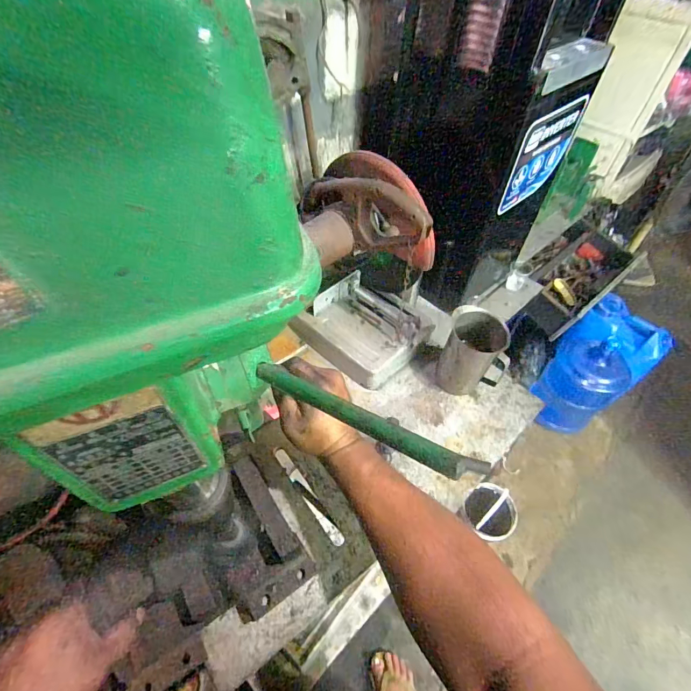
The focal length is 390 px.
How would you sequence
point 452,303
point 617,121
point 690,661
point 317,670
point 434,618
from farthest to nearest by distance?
point 617,121 → point 690,661 → point 452,303 → point 317,670 → point 434,618

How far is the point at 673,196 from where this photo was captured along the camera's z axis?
6.899 ft

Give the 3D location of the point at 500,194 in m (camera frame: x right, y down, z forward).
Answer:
(0.363, -0.354, 0.917)

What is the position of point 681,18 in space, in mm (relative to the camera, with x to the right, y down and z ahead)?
(1141, -1110, 1331)

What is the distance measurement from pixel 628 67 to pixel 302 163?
1422 millimetres

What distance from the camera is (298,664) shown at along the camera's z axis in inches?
25.08

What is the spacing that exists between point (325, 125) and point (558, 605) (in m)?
1.698

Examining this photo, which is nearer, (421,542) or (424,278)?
(421,542)

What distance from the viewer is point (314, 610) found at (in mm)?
449

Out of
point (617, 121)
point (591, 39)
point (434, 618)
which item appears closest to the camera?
point (434, 618)

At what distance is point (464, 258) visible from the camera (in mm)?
1048

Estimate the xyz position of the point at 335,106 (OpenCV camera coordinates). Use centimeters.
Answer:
(-2.7, -60.9, 99.8)

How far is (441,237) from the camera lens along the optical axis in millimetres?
1082

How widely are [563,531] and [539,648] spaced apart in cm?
150.6

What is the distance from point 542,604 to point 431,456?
157.0 cm

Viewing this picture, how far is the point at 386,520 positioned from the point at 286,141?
0.927 m

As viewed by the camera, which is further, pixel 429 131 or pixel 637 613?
pixel 637 613

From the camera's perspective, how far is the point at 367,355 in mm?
1023

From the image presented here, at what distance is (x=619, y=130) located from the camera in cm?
164.6

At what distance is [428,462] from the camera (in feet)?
0.652

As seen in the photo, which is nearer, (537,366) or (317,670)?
(317,670)

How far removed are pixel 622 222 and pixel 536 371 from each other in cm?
130.0

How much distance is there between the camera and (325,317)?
1087mm
